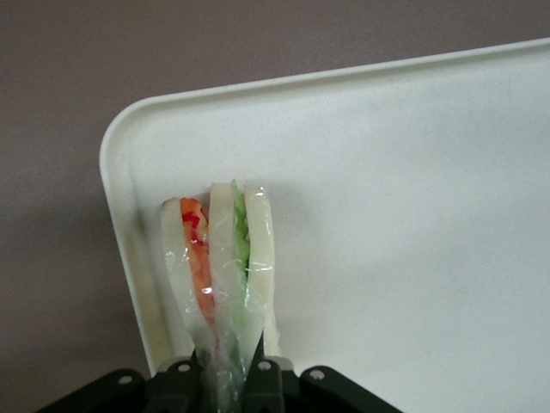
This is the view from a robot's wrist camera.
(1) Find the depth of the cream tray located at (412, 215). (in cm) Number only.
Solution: 20.2
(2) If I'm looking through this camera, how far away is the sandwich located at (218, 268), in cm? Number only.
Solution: 13.9
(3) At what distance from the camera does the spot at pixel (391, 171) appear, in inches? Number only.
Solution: 7.8
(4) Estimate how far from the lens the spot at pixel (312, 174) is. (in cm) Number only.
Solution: 19.3
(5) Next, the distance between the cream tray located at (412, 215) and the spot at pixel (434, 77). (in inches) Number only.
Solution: 3.2
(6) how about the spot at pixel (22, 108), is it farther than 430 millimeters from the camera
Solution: No
